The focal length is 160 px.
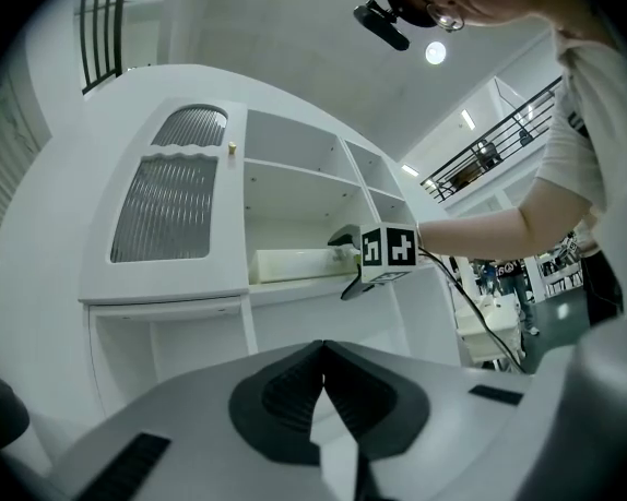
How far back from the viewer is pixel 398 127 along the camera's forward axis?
3.88m

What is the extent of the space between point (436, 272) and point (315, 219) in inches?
21.66

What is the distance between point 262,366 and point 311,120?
155.4 centimetres

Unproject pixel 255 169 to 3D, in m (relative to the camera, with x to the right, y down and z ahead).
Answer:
(-0.152, -0.211, 0.396)

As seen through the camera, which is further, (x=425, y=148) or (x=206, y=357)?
(x=425, y=148)

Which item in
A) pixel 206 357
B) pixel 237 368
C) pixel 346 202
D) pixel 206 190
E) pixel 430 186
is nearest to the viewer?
pixel 237 368

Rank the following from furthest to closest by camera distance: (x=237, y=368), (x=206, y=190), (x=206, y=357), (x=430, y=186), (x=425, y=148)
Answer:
(x=425, y=148) → (x=430, y=186) → (x=206, y=357) → (x=206, y=190) → (x=237, y=368)

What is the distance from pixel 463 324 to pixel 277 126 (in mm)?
1690

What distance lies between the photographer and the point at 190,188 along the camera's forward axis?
270mm

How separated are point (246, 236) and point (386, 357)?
0.54 meters

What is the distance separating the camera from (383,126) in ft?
12.75

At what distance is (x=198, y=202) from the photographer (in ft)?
0.88

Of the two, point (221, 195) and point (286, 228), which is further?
point (286, 228)

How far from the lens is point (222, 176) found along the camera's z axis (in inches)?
12.07

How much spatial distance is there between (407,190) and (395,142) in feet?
14.15

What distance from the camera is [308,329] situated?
19.95 inches

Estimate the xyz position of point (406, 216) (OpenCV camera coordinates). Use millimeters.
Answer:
(414, -155, 668)

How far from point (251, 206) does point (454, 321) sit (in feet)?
5.03

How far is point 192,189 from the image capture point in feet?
0.89

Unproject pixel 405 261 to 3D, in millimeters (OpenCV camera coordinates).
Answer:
(126, 14, 206)

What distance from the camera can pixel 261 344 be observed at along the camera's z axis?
16.81 inches

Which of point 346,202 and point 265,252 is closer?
point 265,252

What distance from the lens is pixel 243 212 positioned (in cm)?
29.7
